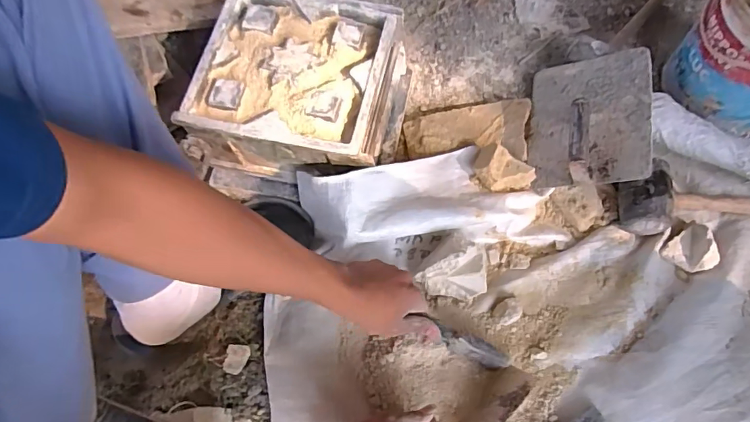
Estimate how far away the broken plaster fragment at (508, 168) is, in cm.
65.2
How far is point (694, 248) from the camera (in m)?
0.628
